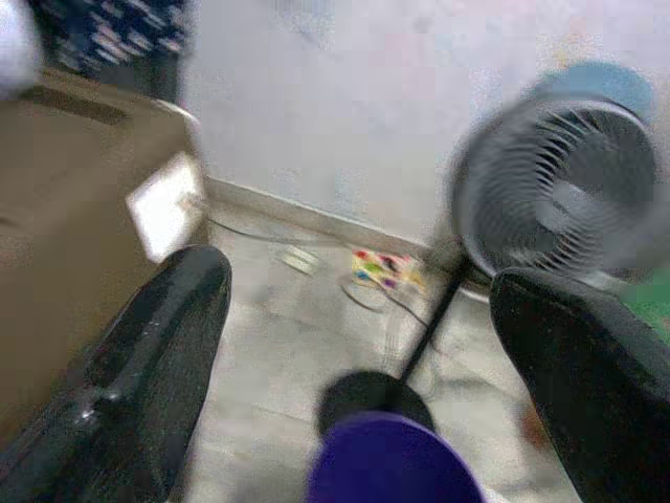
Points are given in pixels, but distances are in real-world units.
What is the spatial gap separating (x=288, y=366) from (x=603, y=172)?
76.1cm

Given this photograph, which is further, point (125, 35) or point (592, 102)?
point (125, 35)

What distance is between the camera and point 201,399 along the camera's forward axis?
8.7cm

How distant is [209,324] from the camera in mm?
86

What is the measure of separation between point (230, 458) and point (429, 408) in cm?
48.4

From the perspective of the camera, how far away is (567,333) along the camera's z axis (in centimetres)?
7.4

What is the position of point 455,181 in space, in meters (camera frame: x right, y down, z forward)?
(0.151, -0.089, 0.546)

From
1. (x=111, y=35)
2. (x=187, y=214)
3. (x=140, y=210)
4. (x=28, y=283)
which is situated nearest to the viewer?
(x=28, y=283)

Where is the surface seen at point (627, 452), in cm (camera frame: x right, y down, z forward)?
(4.2, 2.9, 6.1)

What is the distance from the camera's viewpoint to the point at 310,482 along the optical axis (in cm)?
55.8

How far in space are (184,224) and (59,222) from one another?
13.9 cm

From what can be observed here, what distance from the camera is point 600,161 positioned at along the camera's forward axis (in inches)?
20.27

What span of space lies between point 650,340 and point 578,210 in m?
0.534

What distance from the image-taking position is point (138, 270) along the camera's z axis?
0.301m

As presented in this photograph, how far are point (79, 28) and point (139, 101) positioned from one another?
55.8cm

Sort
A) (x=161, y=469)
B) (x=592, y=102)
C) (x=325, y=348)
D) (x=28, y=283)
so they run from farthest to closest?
(x=325, y=348) > (x=592, y=102) > (x=28, y=283) > (x=161, y=469)

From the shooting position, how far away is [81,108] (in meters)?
0.334

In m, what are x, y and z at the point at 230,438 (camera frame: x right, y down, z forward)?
(-0.215, 0.374, 0.854)

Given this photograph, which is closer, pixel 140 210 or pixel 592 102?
pixel 140 210

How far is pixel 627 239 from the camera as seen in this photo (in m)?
0.550

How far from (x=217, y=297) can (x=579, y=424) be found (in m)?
0.071

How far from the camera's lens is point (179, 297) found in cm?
7.2

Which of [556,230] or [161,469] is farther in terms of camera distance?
[556,230]
